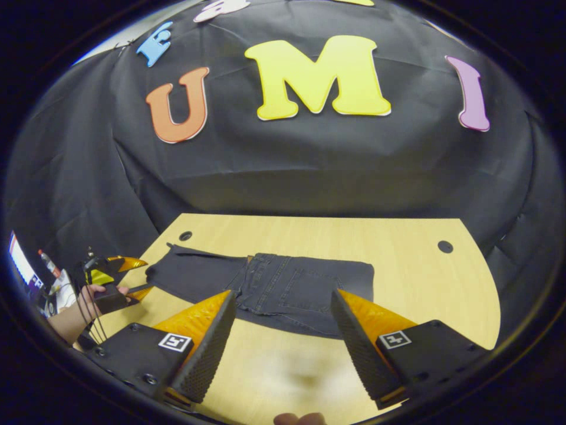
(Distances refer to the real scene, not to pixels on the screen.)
How much is the distance from the point at <210, 340> to the point at <295, 356>? Just about 29.1 centimeters.
How far back from the lens is the point at <295, 356>? It's roughly 25.0 centimeters from the lens.
Which sits in front relative to the camera, the point at <262, 320> or the point at <316, 137>? the point at <262, 320>
